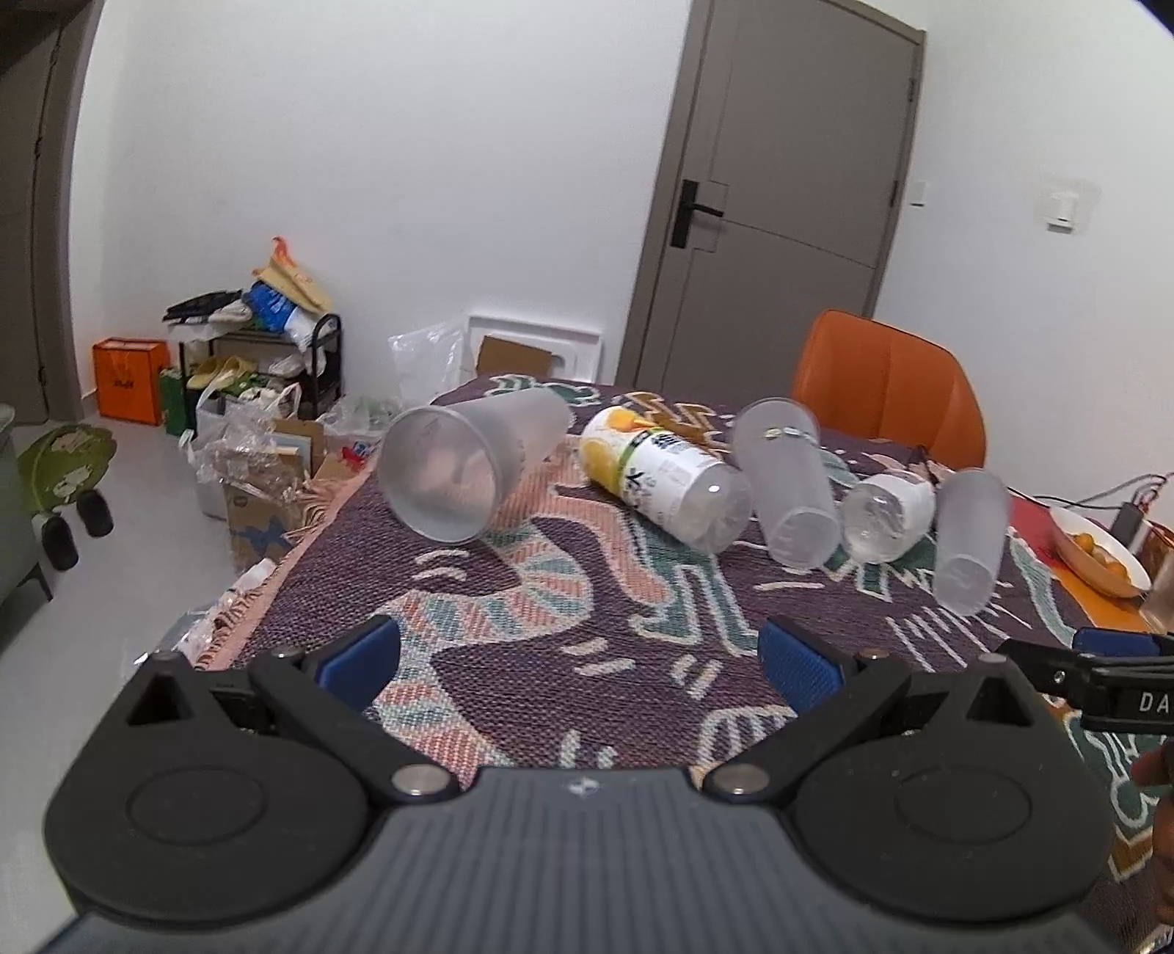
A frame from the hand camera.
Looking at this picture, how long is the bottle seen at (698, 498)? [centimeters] 13.6
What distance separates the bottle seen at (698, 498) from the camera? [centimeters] 34.4
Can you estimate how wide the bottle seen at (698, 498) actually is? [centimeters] 5.8
